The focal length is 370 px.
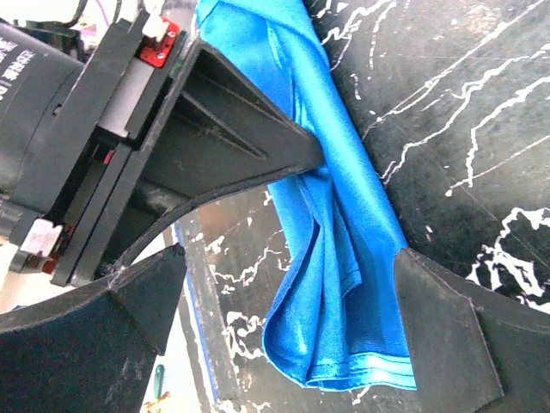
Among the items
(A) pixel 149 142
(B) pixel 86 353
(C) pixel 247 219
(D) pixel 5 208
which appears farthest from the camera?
(C) pixel 247 219

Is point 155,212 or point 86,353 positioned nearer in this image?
point 86,353

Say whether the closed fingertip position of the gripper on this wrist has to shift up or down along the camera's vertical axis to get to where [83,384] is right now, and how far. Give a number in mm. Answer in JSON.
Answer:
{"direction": "down", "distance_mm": 19}

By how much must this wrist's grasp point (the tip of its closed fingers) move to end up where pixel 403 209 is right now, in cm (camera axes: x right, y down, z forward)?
(5.2, -1.8, 1.1)

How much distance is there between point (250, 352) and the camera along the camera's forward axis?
0.304 meters

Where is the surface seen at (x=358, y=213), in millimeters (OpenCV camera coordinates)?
(39, 3, 170)

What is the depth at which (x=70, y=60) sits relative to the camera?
5.35 inches

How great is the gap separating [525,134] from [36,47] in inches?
6.48

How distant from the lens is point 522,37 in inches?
4.44

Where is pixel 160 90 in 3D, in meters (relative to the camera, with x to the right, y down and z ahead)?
(-0.041, -0.042, 0.139)

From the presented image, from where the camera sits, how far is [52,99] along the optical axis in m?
0.125

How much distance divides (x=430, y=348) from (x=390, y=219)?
66mm

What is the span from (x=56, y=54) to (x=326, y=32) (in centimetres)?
12.2

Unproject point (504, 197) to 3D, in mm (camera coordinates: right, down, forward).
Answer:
(80, -3, 123)

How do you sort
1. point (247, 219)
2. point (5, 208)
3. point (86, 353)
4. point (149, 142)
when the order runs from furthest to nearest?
1. point (247, 219)
2. point (149, 142)
3. point (5, 208)
4. point (86, 353)

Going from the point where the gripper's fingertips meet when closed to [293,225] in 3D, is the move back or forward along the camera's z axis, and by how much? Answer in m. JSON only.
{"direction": "forward", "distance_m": 0.053}

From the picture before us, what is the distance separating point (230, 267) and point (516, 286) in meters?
0.232

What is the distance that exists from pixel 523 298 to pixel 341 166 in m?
0.091

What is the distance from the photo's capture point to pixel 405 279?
13.0 centimetres

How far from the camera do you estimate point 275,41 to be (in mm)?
199

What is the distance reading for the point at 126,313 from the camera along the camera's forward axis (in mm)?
103

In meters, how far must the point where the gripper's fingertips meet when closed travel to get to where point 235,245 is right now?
0.161

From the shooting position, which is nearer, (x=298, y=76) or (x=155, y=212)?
(x=155, y=212)

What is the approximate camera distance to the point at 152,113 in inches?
5.49

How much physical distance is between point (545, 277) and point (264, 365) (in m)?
0.221

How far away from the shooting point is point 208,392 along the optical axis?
15.76 inches

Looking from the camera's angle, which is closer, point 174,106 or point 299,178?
point 174,106
